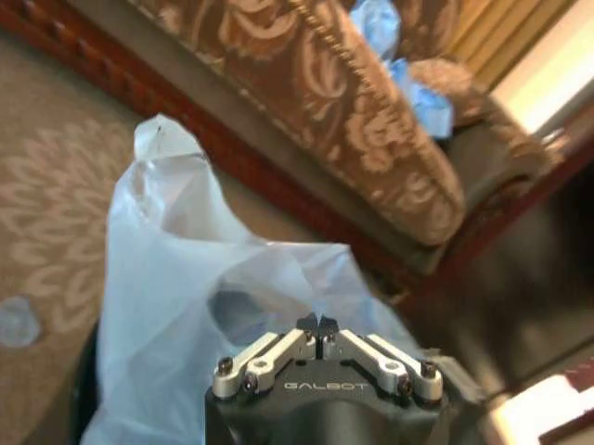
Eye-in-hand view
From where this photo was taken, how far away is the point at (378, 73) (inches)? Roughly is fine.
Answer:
28
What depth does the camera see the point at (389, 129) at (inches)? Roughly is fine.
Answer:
30
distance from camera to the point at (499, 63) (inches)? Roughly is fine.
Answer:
102
